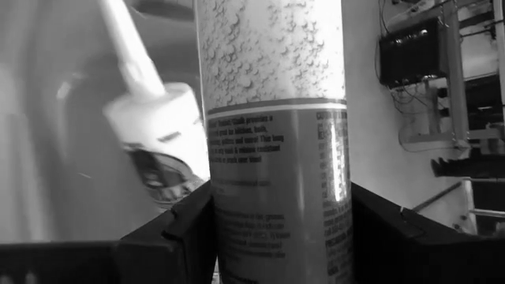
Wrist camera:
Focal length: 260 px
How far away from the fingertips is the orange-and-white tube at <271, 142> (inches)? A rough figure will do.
The gap between the jaw tips and the orange-and-white tube at <271, 142> is about 2 in.
